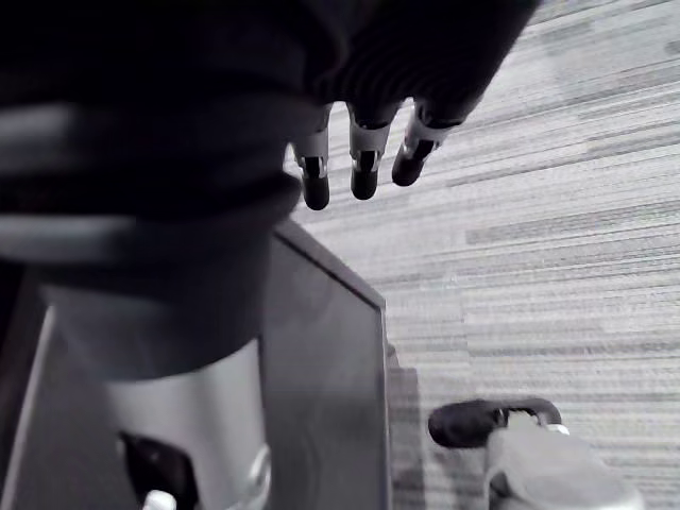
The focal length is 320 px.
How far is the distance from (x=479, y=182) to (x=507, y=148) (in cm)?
8.8

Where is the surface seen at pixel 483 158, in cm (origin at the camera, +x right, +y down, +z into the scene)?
(31.7, -22.5, 67.2)

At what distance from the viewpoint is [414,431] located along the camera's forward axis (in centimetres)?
58.6

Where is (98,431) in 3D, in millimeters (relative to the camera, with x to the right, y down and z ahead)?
(-54, 38, 75)

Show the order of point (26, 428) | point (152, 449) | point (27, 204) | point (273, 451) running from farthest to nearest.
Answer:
point (273, 451) > point (26, 428) > point (152, 449) > point (27, 204)

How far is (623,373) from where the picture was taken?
0.499 metres

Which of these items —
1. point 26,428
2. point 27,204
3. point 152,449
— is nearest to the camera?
point 27,204

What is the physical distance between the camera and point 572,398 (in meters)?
0.514

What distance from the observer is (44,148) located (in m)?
0.039

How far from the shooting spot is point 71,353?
73 mm

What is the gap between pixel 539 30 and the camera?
708 millimetres

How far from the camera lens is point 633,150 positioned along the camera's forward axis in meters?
0.573

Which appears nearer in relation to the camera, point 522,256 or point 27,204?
point 27,204

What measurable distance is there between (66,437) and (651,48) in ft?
3.215

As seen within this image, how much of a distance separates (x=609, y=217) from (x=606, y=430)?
13.76 inches

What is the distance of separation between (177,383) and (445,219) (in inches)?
26.38

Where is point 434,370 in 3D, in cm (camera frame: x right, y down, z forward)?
(19.1, 19.1, 60.0)

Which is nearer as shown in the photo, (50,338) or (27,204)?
(27,204)

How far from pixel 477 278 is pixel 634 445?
330 millimetres

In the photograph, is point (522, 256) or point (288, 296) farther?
point (522, 256)

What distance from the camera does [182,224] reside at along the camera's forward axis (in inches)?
1.82

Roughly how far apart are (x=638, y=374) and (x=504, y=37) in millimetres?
648

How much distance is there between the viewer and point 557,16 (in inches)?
27.57
